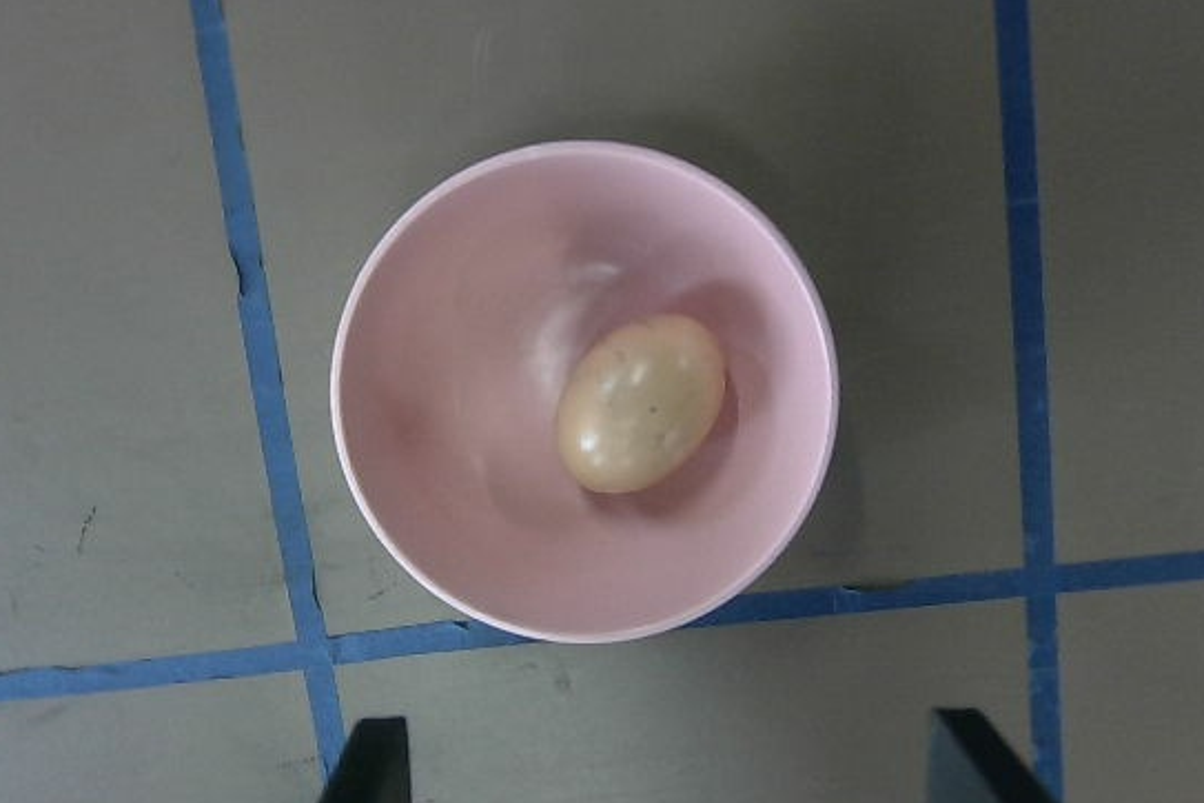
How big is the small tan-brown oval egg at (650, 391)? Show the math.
Real size ≈ 5.6 cm
Edges: (571, 471), (709, 333)
Size in pixels = sqrt((709 - 571)^2 + (471 - 333)^2) = 195 px
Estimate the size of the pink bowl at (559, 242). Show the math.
Real size ≈ 13.3 cm
Edges: (333, 391), (837, 391)
Size in pixels = 837 - 333 = 504 px
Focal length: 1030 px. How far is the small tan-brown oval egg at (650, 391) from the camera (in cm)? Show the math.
Distance from the camera = focal length * real size / size in pixels = 1030 * 5.6 / 195 = 29.6 cm
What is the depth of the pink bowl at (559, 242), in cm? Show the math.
Distance from the camera = focal length * real size / size in pixels = 1030 * 13.3 / 504 = 27.2 cm
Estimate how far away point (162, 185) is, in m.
0.32
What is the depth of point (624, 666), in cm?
34.0
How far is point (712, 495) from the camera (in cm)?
30.3
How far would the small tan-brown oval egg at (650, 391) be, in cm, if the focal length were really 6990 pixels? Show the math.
Distance from the camera = focal length * real size / size in pixels = 6990 * 5.6 / 195 = 200.7 cm
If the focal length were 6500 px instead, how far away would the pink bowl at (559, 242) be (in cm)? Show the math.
Distance from the camera = focal length * real size / size in pixels = 6500 * 13.3 / 504 = 171.5 cm
